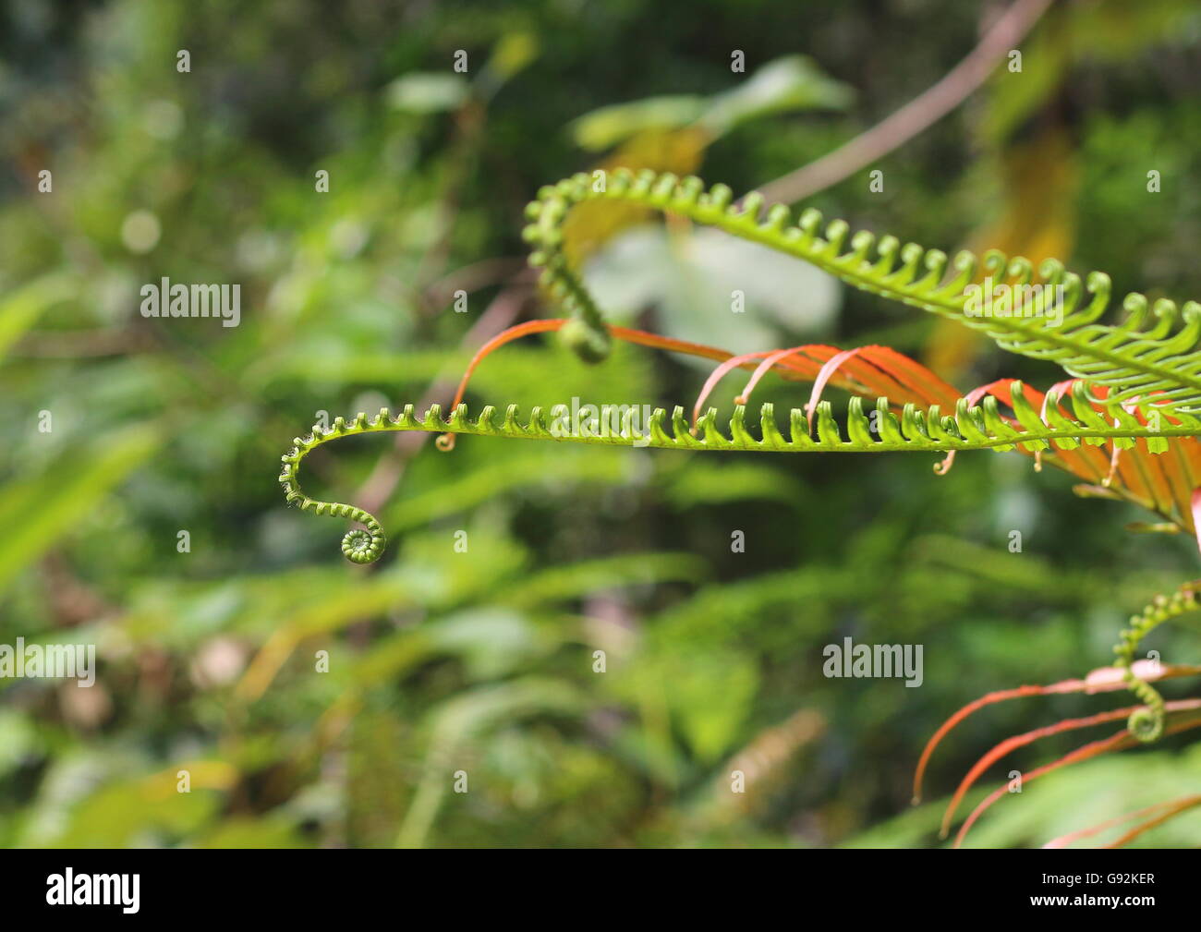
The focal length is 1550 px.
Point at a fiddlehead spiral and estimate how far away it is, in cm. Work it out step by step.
Position in the image: (295, 495)
Edge pixels: (312, 429), (365, 562)
Apparent span = √((365 − 312)² + (562 − 429)²) = 143 px
Physical span ≈ 2.6 cm
Distance = focal length × physical span ÷ apparent span = 1550 × 2.6 ÷ 143 = 28.2 cm
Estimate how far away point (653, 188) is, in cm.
27.8
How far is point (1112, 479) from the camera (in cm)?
29.4
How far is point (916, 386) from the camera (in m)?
0.294
